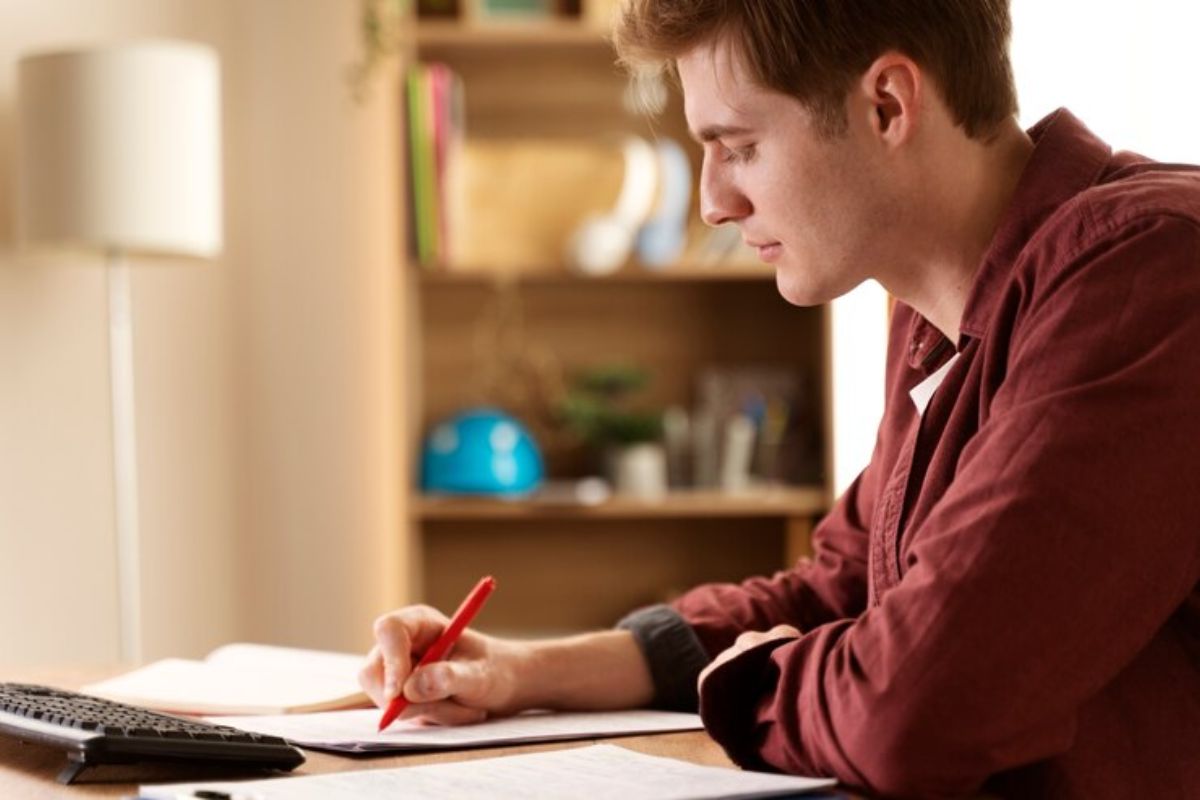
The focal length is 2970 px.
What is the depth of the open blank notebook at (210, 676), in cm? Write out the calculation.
Endpoints: (82, 689), (358, 678)
Actual size ≈ 26.5 cm
Apparent size = √((358 − 82)² + (689 − 678)²) = 276 px
Depth = focal length × actual size / apparent size = 2970 × 26.5 / 276 = 285.2 cm
